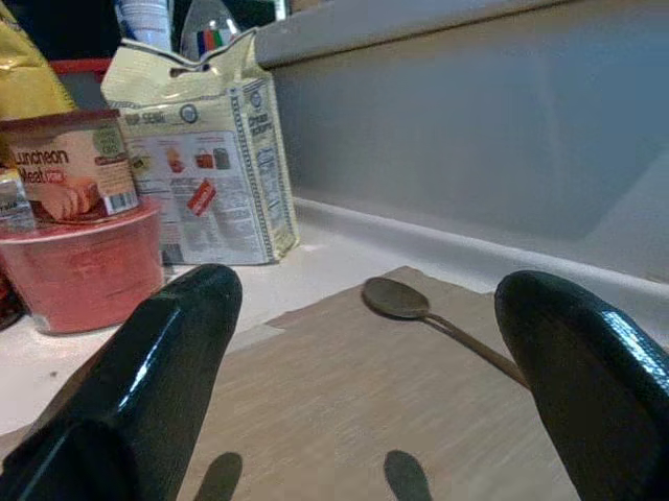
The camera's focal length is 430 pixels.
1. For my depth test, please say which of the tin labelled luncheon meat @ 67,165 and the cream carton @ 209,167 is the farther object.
the cream carton
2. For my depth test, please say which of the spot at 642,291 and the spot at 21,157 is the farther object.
the spot at 21,157
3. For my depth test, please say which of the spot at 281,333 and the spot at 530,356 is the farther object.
the spot at 281,333
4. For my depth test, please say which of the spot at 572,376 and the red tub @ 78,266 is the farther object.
the red tub @ 78,266
